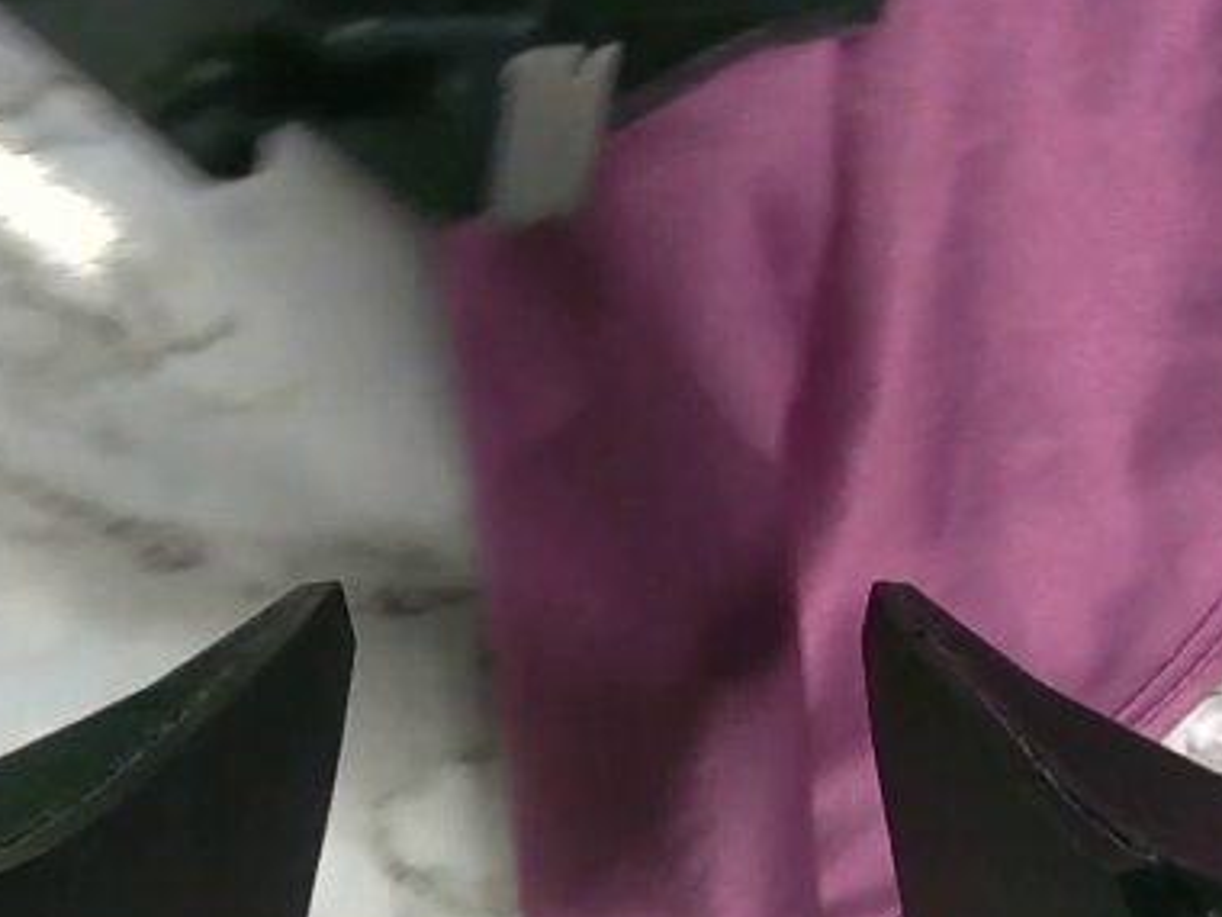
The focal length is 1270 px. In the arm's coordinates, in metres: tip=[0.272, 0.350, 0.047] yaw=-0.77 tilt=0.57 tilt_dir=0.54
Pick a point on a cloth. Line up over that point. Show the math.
Cloth: pixel (1056, 300)
Going straight down, the gripper lands at: (586, 559)
Gap right in the image ≈ 0.066 m
Gap up in the image ≈ 0.029 m
Image right, in the arm's axes = (cos(yaw), sin(yaw)) = (cos(-0.77), sin(-0.77)) = (0.718, -0.696)
Image up, in the arm's axes = (-sin(yaw), cos(yaw)) = (0.696, 0.718)
Move = gap right × image right + gap up × image up = 0.066 × (0.718, -0.696) + 0.029 × (0.696, 0.718) = (0.068, -0.025) m
Target = tip + move = (0.272, 0.350) + (0.068, -0.025) = (0.340, 0.325) m
Distance to move = √(0.068² + (-0.025)²) = 0.072 m
Lined up before the move (within 0.02 m)? 0.072 ≥ 0.02, so no
